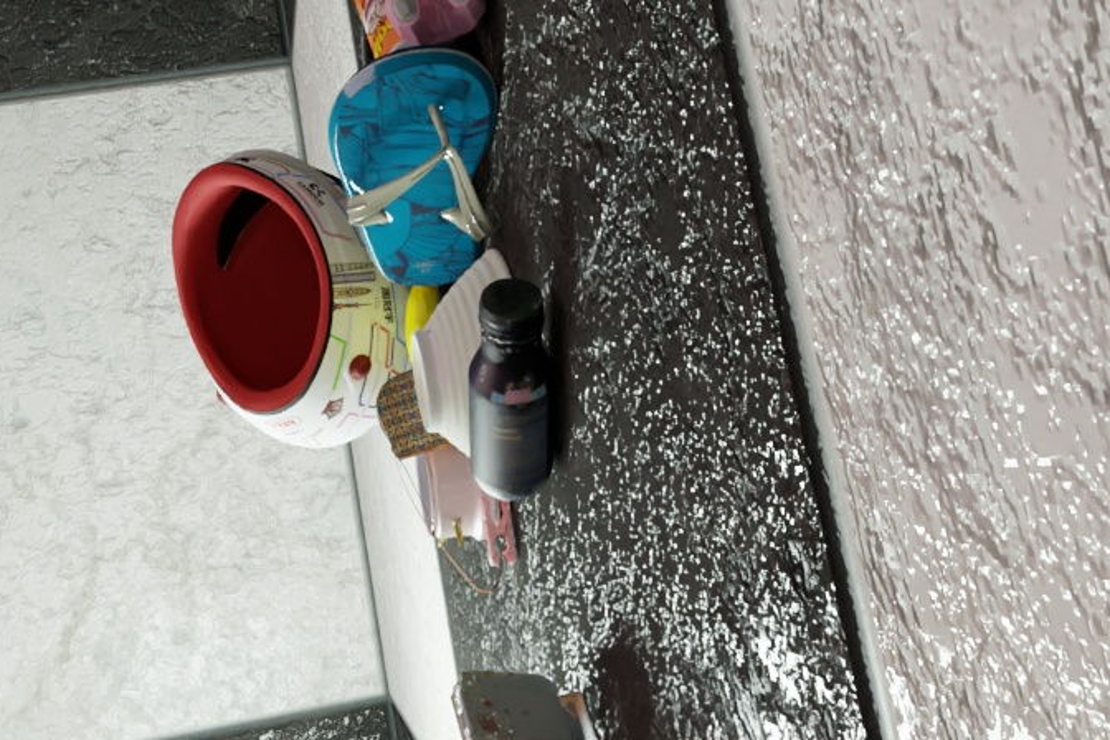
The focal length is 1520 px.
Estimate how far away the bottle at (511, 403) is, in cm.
96.8
